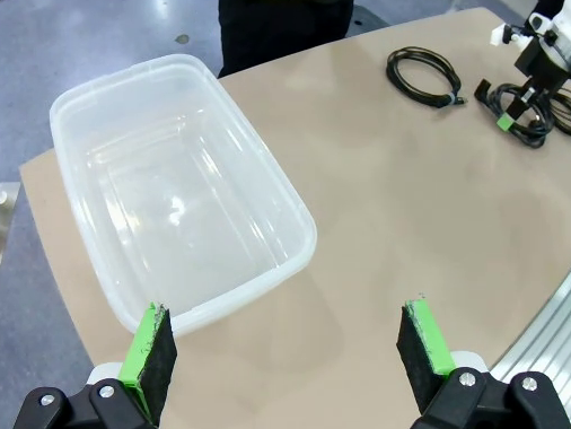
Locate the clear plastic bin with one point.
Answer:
(295, 217)

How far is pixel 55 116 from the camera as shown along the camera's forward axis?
0.43m

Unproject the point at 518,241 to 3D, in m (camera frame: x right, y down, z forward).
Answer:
(0.366, 0.043, 0.572)

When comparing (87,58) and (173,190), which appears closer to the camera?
(173,190)

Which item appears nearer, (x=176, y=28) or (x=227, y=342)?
(x=227, y=342)

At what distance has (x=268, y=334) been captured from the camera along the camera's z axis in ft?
1.50

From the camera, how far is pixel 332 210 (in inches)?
21.77

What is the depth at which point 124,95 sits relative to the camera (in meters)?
0.50

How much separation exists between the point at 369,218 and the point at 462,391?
0.47 meters

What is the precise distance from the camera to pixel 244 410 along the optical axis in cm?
41.0

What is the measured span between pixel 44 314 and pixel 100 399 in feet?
4.72

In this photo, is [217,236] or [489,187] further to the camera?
[489,187]

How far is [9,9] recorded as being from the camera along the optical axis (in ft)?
6.81

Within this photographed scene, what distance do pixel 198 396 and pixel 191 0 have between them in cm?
241.3

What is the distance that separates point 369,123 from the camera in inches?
25.50

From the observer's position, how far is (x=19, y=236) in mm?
1364

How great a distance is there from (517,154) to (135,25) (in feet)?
6.97

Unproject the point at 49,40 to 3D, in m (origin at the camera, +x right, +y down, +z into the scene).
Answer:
(-1.372, -1.005, 1.944)
